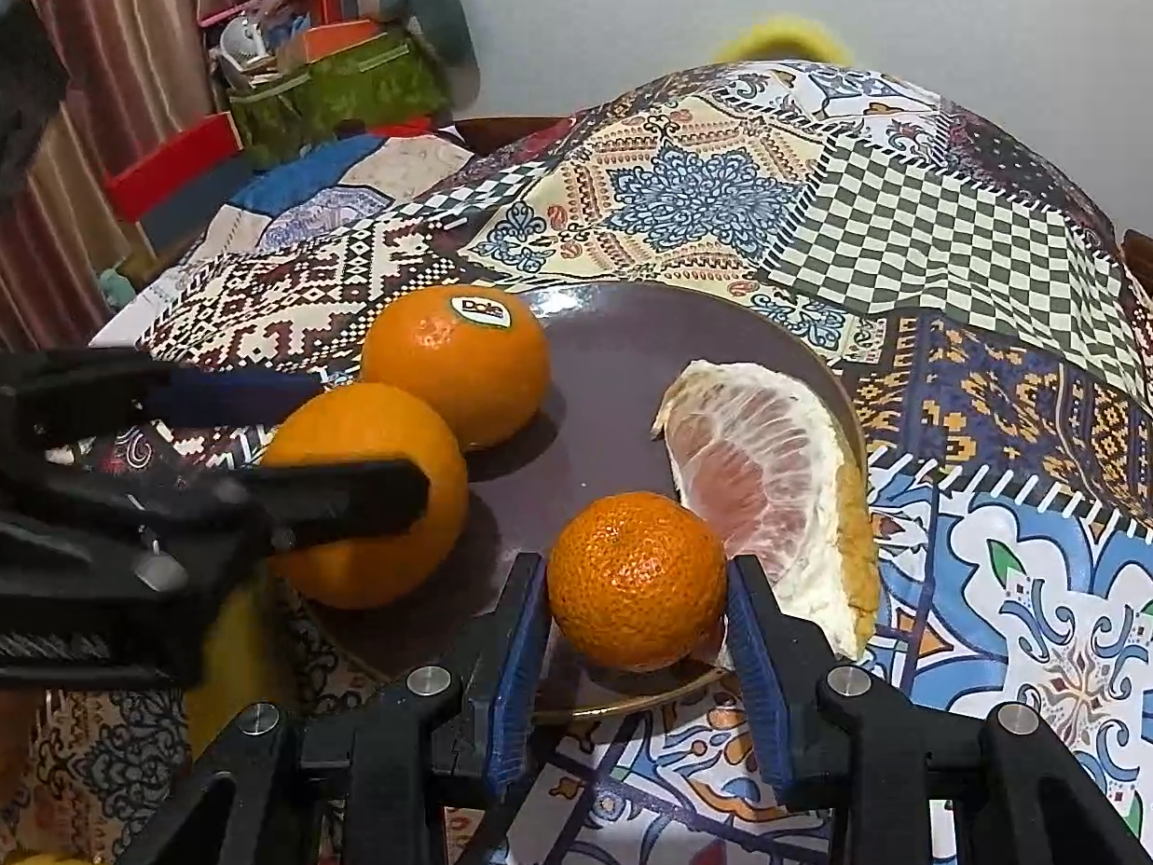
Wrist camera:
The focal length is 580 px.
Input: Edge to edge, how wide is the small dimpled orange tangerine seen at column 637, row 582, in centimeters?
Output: 3.6 cm
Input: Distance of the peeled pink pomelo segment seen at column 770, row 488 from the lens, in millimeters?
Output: 146 mm
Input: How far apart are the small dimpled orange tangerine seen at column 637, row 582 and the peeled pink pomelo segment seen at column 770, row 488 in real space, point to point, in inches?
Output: 2.2 in
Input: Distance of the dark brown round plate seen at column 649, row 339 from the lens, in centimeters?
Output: 23.4 cm
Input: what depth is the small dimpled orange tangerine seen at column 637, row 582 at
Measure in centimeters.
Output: 10.5 cm
